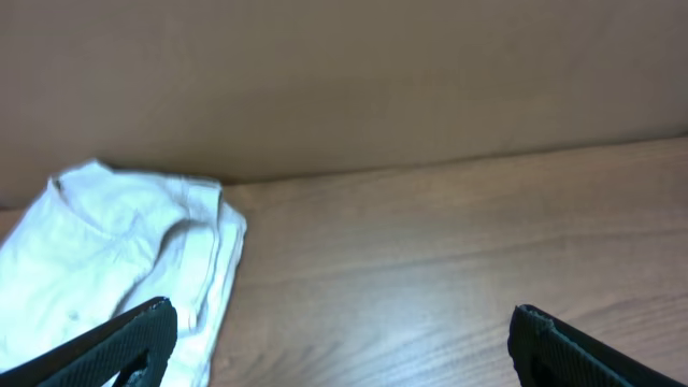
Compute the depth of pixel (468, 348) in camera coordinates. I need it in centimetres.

It's 43.6 cm away.

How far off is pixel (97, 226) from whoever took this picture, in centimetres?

Its depth is about 39.5 cm.

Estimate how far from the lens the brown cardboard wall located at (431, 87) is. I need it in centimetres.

41.9 cm, roughly.

